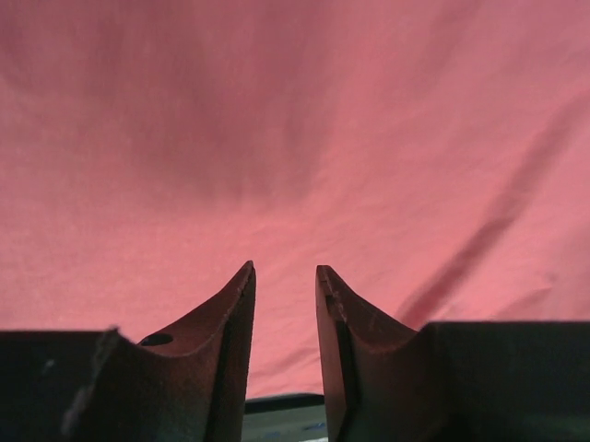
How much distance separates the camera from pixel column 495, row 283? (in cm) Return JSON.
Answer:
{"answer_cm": 28.1}
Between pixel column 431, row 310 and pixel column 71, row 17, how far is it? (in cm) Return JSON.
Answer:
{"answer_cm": 28.5}
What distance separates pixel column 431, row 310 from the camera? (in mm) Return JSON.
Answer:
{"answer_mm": 289}
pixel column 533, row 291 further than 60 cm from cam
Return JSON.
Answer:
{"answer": false}
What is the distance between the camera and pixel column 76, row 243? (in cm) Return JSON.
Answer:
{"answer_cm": 16.3}
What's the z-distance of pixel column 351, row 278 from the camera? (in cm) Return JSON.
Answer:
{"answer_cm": 23.1}
